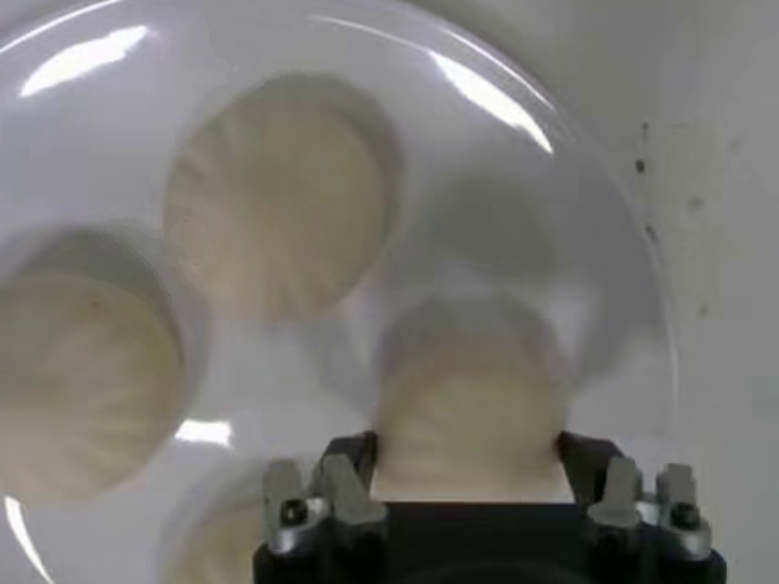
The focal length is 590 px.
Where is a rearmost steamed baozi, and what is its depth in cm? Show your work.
Location: (51, 386)
Opposite edges: (20, 500), (82, 276)
Size in the image = sqrt((82 - 20)**2 + (500 - 276)**2) = 232 px
Real size ~ 8.3 cm
Distance from the camera = focal length * real size / size in the image = 590 * 8.3 / 232 = 21.1 cm
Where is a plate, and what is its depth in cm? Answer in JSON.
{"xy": [15, 172], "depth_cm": 20.5}
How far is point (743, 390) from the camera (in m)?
0.276
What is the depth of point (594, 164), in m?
0.245
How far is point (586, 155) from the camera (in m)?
0.243
